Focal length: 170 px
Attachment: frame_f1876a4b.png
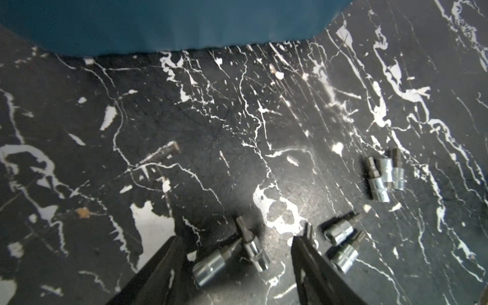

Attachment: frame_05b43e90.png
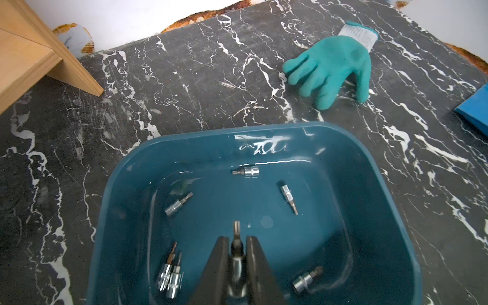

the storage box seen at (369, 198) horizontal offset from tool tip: 128mm to the right.
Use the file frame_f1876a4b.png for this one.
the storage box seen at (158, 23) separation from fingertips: 119mm.
